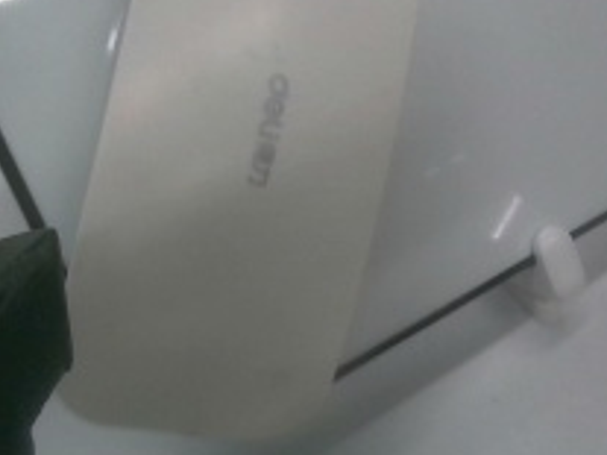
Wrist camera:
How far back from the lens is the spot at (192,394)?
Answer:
Measured from the camera, the spot at (192,394) is 6.0 in away.
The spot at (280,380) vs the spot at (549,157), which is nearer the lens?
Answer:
In the comparison between the spot at (280,380) and the spot at (549,157), the closer to the camera is the spot at (280,380).
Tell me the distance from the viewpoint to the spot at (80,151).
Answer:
The spot at (80,151) appears at a camera distance of 5.6 in.
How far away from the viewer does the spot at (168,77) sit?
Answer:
From the look of it, the spot at (168,77) is 5.7 in from the camera.
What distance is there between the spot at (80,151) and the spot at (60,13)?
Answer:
distance from the spot at (80,151) to the spot at (60,13) is roughly 1.2 in
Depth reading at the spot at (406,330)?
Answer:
The spot at (406,330) lies at roughly 7.1 in from the camera.
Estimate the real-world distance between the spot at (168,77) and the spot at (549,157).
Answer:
Taking depth into account, the spot at (168,77) and the spot at (549,157) are 4.6 in apart.
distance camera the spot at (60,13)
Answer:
The spot at (60,13) is at a depth of 5.5 in.
